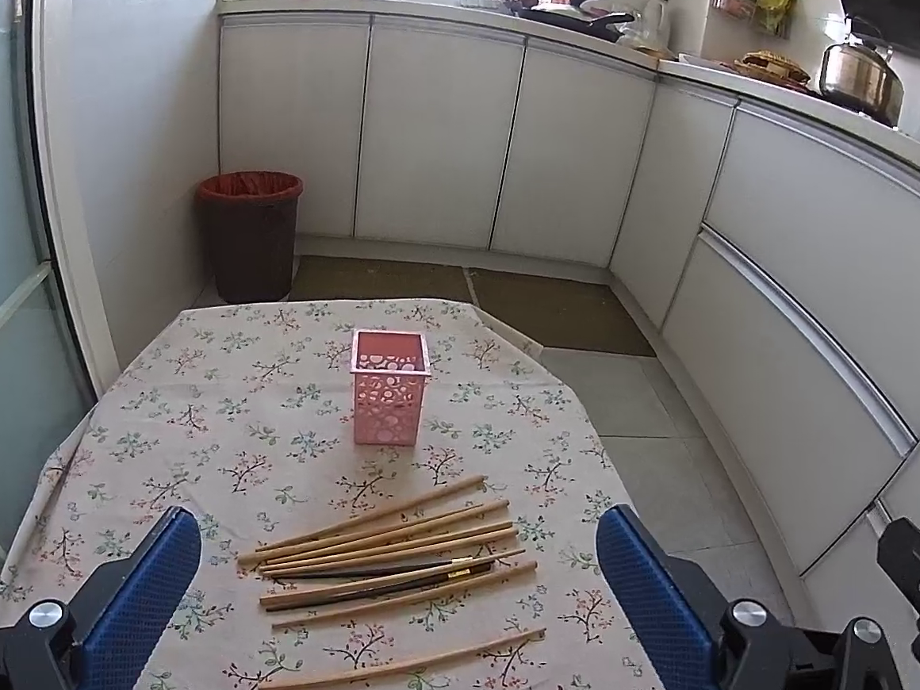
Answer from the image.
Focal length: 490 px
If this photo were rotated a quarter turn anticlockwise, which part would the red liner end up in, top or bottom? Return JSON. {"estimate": "bottom"}
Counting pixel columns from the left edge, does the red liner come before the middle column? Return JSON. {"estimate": "yes"}
